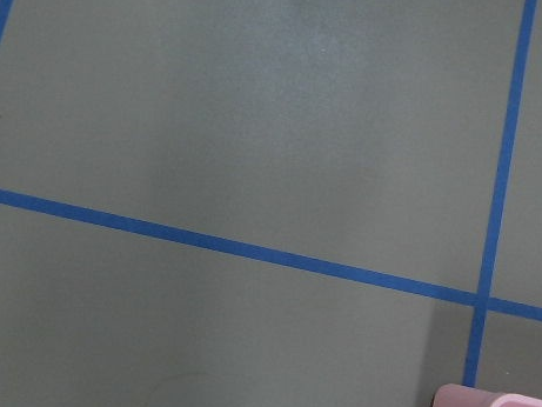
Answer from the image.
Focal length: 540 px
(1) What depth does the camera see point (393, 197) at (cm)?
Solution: 41.5
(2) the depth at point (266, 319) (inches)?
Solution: 15.5
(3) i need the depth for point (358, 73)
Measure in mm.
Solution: 429
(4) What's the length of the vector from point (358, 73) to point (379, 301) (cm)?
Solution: 17.7
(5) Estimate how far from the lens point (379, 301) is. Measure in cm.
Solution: 40.2
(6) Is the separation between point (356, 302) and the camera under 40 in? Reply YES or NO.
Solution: YES
